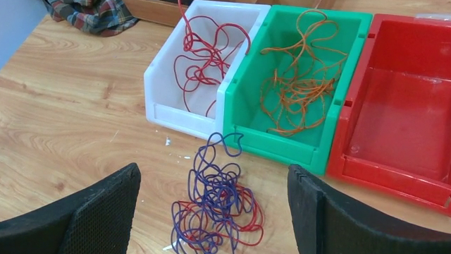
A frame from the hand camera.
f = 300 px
What lateral direction in this image must the white plastic bin at x=168, y=113 travel to become aligned with the gripper? right
camera frame: the location of the green plastic bin at x=302, y=149 relative to the white plastic bin at x=168, y=113, as left/right, up/down, forward/back distances? Measure in centimeters. right by 15.4, down by 4.1, back by 8.0
to avoid bumping into the red plastic bin at x=416, y=149, should the gripper go left or right? left
Does the gripper overshoot the red plastic bin at x=416, y=149 with its fingertips when it advances 20 centimeters in its pointing direction? Yes or no? Yes.
